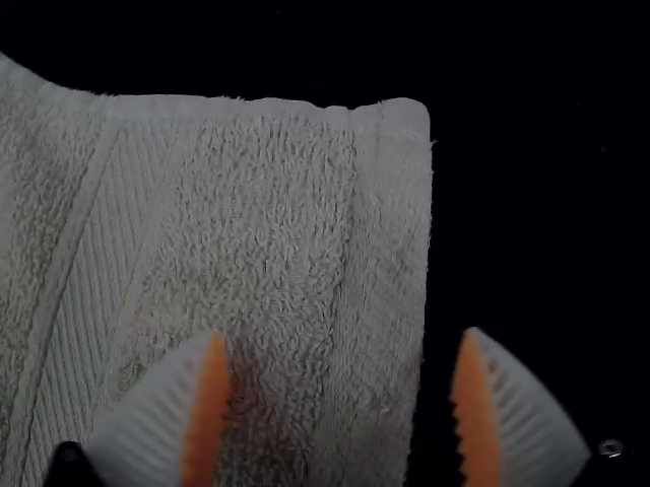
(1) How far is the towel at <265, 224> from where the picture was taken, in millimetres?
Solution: ~131 mm.
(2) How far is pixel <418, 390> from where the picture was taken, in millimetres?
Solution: ~118 mm.
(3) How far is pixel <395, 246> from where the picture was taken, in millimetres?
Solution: ~130 mm.
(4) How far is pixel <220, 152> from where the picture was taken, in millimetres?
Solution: ~139 mm.
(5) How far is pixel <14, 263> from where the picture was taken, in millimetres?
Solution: ~124 mm.
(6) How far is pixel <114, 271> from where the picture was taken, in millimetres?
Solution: ~128 mm.
